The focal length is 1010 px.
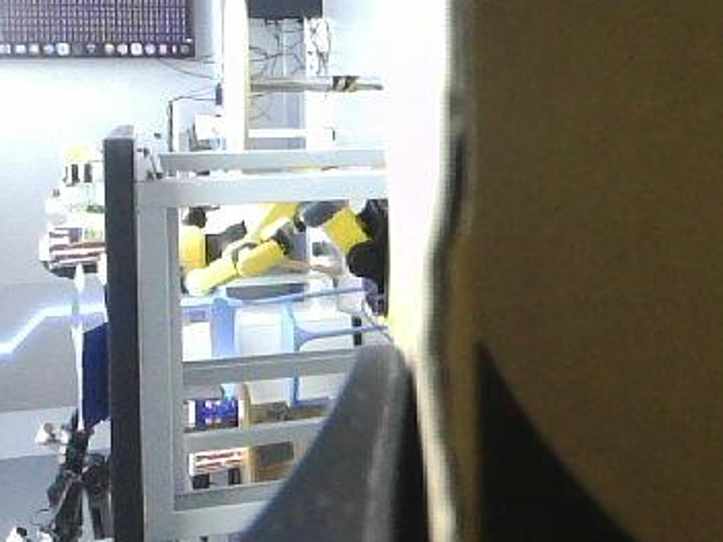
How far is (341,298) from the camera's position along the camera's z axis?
5.043m

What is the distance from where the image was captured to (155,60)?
6.205 metres

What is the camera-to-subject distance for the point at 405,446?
0.097 meters

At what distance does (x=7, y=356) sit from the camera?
645.4 cm

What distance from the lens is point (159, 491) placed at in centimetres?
178.5

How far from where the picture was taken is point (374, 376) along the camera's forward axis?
0.354ft

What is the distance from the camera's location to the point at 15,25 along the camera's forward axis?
6.038 meters

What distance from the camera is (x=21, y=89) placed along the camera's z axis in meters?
6.130

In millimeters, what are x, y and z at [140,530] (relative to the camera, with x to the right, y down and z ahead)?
(-361, 423, 1770)

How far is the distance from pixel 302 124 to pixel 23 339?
2173 mm

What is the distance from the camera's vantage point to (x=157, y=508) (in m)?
1.791

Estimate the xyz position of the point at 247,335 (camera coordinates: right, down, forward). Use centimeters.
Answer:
(-55.2, 30.9, 505.3)

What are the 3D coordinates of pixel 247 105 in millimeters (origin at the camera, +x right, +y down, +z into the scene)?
(-386, -560, 3417)

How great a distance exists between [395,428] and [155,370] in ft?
5.537

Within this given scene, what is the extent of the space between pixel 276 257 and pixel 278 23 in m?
3.088
